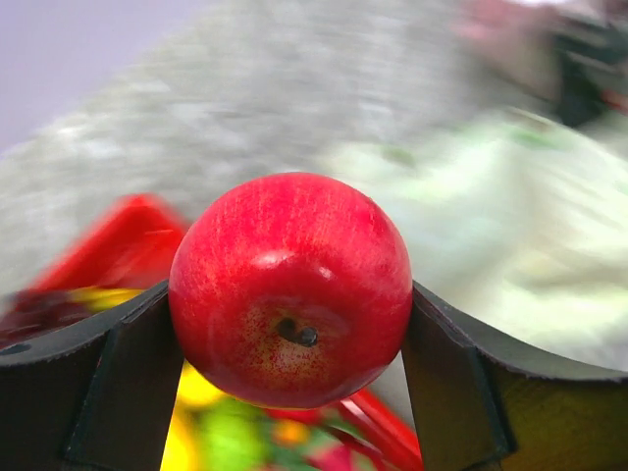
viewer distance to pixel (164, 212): 389 mm
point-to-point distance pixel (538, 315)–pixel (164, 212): 389 mm
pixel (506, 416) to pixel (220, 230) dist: 78 mm
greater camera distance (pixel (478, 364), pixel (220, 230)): pixel (220, 230)
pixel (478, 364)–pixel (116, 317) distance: 86 mm
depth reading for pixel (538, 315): 378 mm
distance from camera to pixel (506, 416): 67 mm
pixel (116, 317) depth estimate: 97 mm
